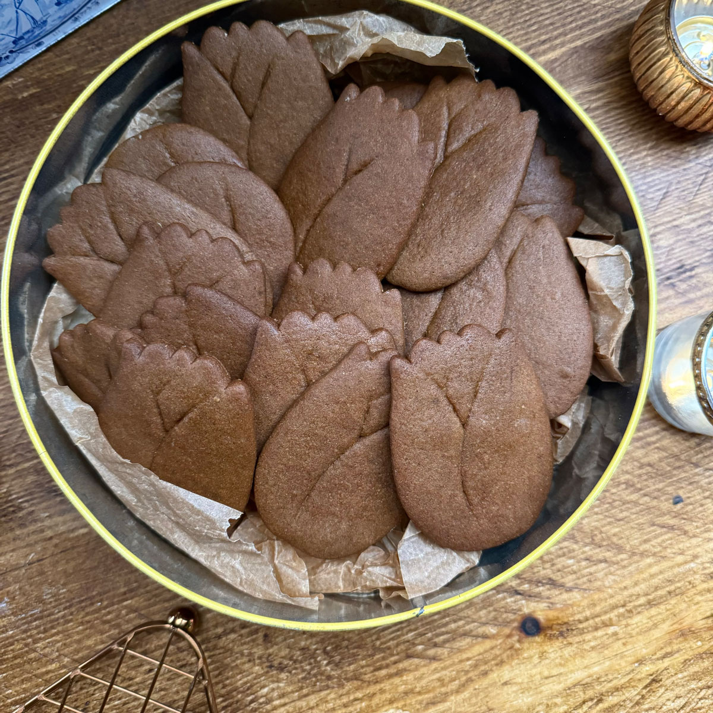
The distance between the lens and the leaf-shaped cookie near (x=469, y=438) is 29.0 centimeters.
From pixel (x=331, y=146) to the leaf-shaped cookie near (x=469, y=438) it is 12.2 centimeters.
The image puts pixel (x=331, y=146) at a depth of 29.8 centimeters.
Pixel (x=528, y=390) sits 29.1 centimeters from the camera.
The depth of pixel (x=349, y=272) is 29.0 centimeters.
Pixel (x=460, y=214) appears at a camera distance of 29.7 centimeters.
